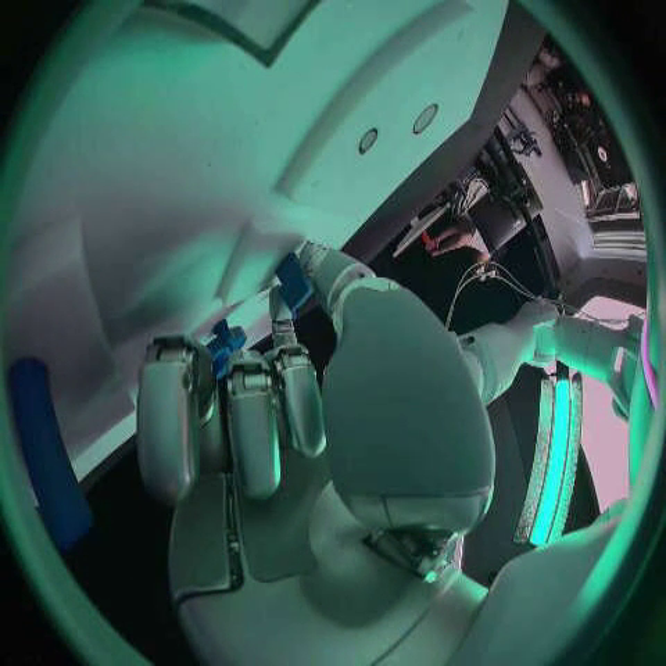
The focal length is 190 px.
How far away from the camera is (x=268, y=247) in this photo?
9.8cm

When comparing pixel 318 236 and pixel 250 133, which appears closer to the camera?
pixel 250 133

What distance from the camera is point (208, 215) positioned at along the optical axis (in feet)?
0.188

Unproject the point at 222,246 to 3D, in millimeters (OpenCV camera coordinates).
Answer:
(-49, -32, 76)

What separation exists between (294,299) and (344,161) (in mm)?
70

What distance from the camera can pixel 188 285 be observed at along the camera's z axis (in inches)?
2.95

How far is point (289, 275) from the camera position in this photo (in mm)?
117

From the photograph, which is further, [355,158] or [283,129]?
[355,158]

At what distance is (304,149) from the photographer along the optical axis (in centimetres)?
6.2

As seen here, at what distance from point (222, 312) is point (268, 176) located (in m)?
0.092

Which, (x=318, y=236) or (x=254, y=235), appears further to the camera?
(x=318, y=236)

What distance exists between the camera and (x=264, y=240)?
0.089m

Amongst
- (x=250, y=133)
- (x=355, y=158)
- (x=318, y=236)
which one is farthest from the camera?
(x=318, y=236)

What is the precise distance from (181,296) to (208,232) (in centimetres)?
3.3

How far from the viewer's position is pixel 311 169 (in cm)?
6.8

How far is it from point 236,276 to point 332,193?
6.6cm

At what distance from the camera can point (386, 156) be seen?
95mm

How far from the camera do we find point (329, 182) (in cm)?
8.5

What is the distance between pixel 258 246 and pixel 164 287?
49mm

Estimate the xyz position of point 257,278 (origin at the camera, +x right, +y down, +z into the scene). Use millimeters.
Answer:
(-45, -28, 114)

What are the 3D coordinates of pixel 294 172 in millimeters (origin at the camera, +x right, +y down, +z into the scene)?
(-14, -55, 68)

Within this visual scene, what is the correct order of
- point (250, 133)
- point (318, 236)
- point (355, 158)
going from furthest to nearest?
1. point (318, 236)
2. point (355, 158)
3. point (250, 133)
